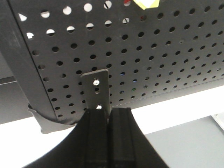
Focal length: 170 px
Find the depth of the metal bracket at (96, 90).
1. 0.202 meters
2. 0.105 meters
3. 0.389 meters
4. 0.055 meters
1
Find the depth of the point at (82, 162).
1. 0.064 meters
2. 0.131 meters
1
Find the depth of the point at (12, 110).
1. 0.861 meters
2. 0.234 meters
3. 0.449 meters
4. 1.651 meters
2
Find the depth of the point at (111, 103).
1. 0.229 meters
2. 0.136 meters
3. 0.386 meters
1
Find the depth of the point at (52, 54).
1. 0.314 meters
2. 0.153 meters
2
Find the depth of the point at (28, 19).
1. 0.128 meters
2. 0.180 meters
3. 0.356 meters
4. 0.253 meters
1
